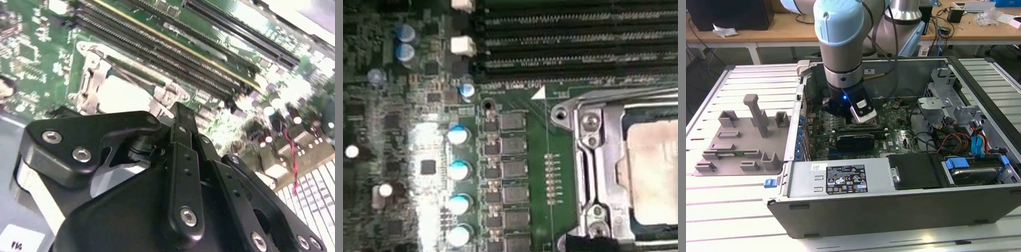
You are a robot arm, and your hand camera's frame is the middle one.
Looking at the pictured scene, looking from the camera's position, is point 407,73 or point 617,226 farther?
point 407,73

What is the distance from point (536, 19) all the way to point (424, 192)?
0.304ft

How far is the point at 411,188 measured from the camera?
0.678 feet

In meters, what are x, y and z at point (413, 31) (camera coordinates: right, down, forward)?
(-0.043, -0.043, 0.208)

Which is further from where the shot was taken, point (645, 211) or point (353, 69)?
point (353, 69)

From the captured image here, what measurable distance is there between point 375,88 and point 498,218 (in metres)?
0.08

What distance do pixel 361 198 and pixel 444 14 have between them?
90 millimetres

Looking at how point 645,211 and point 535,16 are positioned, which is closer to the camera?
point 645,211

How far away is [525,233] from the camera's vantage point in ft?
0.66

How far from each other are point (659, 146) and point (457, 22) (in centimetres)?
10.2

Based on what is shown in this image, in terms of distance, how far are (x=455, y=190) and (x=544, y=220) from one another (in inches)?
1.61

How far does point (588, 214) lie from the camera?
0.645 ft

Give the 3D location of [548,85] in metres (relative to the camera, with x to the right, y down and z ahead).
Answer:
(0.018, -0.019, 0.208)

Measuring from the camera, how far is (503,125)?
0.20 meters

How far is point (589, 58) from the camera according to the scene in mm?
207

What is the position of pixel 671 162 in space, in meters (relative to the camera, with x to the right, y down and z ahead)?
(0.070, 0.016, 0.191)

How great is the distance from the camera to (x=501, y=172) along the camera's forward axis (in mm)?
204

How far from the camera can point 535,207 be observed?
0.661 feet

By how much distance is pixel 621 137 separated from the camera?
0.20m

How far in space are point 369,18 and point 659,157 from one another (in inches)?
5.81

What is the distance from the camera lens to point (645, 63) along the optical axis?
204 millimetres
